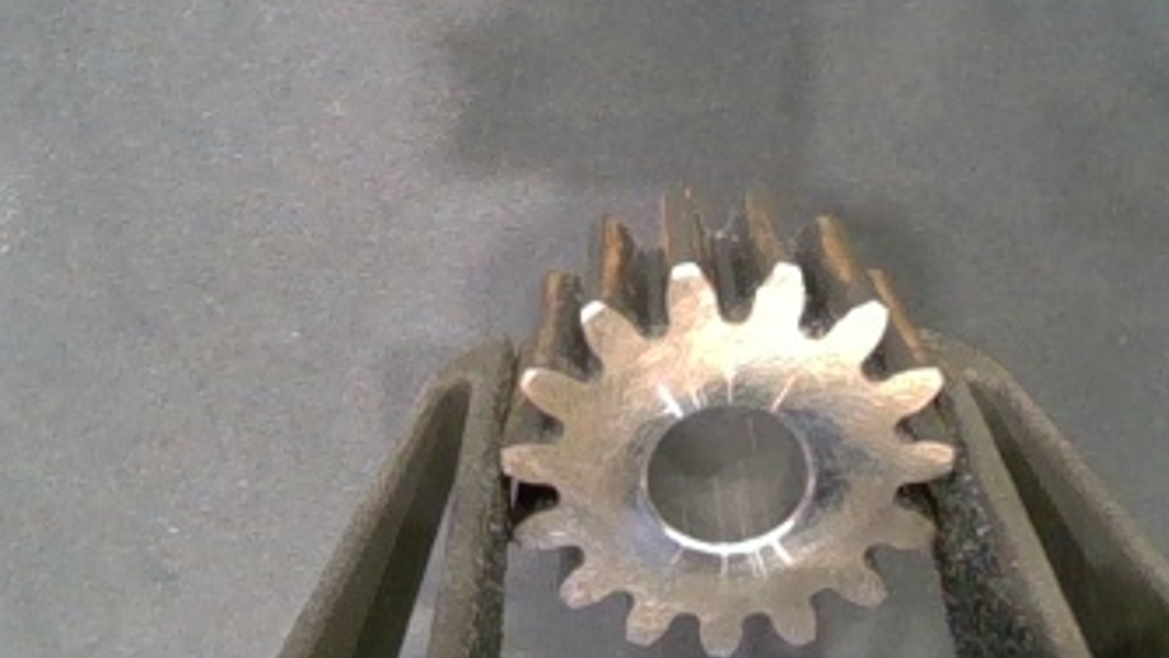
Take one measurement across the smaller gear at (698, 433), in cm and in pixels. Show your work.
Actual size ≈ 3.9 cm
Opposite edges: (504, 466), (936, 394)
Size in pixels = √((936 − 504)² + (466 − 394)²) = 438 px
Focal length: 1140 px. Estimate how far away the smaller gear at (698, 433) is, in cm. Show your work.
Depth = focal length × actual size / size in pixels = 1140 × 3.9 / 438 = 10.2 cm
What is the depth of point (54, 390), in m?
0.205
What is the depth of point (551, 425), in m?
0.103
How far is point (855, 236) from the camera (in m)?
0.195
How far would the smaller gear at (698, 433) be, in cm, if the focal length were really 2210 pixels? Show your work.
Depth = focal length × actual size / size in pixels = 2210 × 3.9 / 438 = 19.7 cm
